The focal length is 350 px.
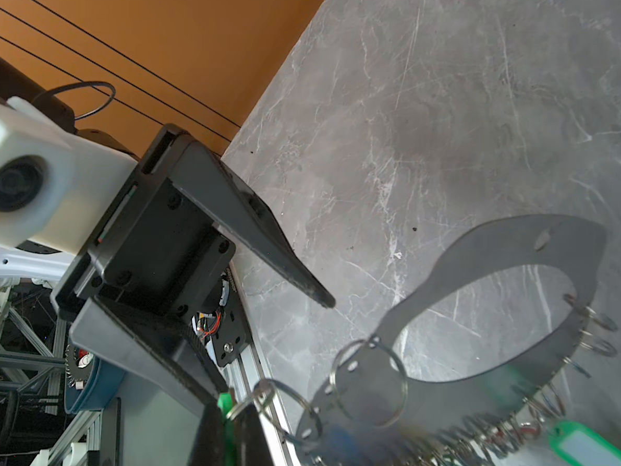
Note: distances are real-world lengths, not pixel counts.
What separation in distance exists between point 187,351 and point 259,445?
0.321 ft

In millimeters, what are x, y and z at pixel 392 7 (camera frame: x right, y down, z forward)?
(97, -264, 463)

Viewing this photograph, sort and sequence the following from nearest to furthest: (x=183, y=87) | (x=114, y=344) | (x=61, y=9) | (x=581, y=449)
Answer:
(x=114, y=344) → (x=581, y=449) → (x=61, y=9) → (x=183, y=87)

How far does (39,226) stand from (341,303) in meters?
0.32

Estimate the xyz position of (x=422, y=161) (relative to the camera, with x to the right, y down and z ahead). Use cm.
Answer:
(10.3, -6.6, 37.5)

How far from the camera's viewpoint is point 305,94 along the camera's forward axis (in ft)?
1.76

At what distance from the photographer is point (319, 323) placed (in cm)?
39.8

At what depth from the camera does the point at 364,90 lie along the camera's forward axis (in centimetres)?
45.5

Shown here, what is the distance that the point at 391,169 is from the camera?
396mm

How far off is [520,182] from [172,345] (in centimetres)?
28.5

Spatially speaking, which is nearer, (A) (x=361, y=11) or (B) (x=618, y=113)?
(B) (x=618, y=113)

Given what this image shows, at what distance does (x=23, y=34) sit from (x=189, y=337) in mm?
579

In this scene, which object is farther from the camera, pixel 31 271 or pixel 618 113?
pixel 31 271

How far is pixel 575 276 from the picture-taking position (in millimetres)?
276

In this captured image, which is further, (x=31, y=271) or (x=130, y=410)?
(x=130, y=410)

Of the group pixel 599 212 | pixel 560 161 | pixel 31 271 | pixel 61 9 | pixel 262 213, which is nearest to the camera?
pixel 262 213

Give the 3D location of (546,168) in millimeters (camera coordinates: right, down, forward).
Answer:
(169, -46, 307)

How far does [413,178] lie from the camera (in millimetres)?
376

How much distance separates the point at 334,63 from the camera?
50.8 cm

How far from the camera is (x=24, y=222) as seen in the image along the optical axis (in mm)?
92

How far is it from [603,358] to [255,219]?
0.783ft

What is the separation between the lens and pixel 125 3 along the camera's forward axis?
0.49 metres

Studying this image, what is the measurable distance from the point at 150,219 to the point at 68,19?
53.8cm
